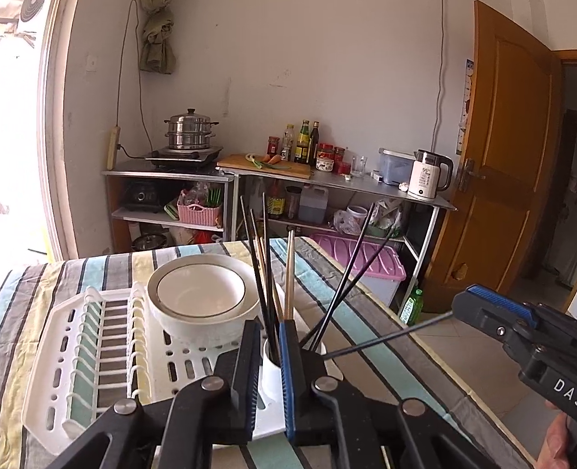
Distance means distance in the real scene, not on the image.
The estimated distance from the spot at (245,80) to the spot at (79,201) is 115.8 cm.
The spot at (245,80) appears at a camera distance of 152.9 cm.
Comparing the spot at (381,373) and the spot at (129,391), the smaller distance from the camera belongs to the spot at (129,391).
